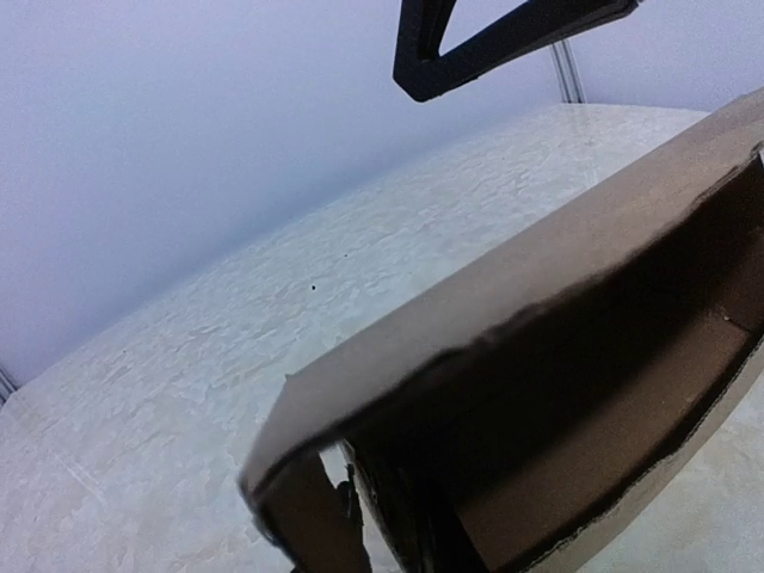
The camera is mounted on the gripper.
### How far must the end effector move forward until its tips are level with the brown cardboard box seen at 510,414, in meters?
~0.071 m

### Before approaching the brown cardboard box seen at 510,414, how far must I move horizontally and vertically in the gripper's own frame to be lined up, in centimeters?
Right: 5.6 cm, down: 4.2 cm

